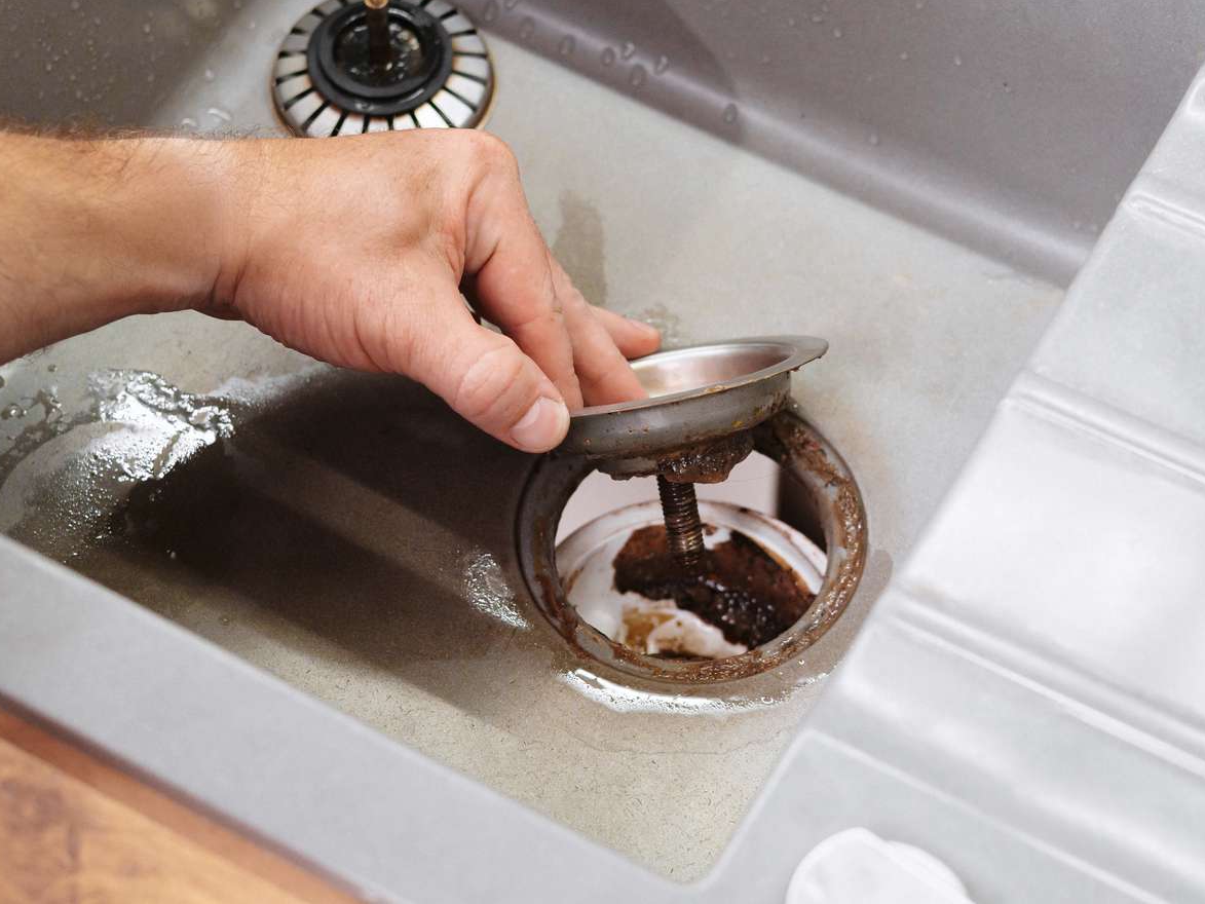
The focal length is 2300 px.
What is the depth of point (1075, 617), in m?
0.593
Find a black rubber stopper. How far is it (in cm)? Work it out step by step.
Location: (369, 79)
Opposite edges: (305, 63), (453, 58)
Size in pixels = sqrt((453 - 305)^2 + (63 - 58)^2) = 148 px
Actual size ≈ 5.2 cm
Distance from the camera = focal length * actual size / size in pixels = 2300 * 5.2 / 148 = 80.8 cm
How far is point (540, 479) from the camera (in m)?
0.765
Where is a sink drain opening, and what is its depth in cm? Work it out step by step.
Location: (736, 576)
Opposite edges: (529, 582), (865, 539)
Size in pixels = sqrt((865 - 529)^2 + (582 - 539)^2) = 339 px
Actual size ≈ 11.8 cm
Distance from the camera = focal length * actual size / size in pixels = 2300 * 11.8 / 339 = 80.1 cm
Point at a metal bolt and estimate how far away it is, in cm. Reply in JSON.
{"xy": [376, 5], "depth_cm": 78.9}
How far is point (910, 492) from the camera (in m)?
0.760
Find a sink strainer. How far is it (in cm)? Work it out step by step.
Location: (381, 64)
Opposite edges: (273, 70), (489, 60)
Size in pixels = sqrt((489 - 273)^2 + (70 - 60)^2) = 216 px
Actual size ≈ 7.6 cm
Distance from the camera = focal length * actual size / size in pixels = 2300 * 7.6 / 216 = 80.9 cm
